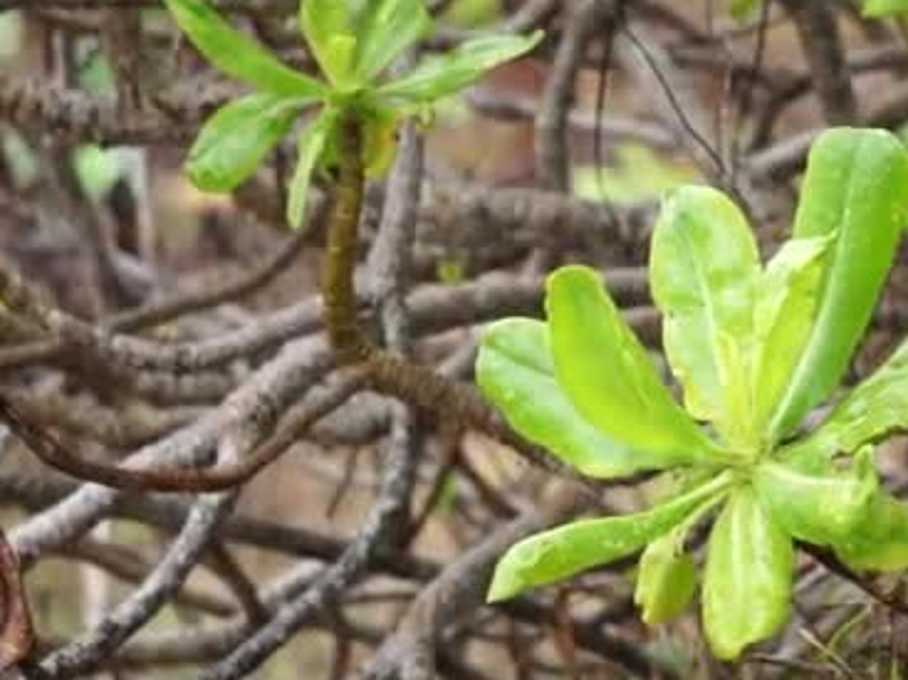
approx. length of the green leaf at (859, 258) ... 0.13 meters
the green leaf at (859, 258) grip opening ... 0.04 meters
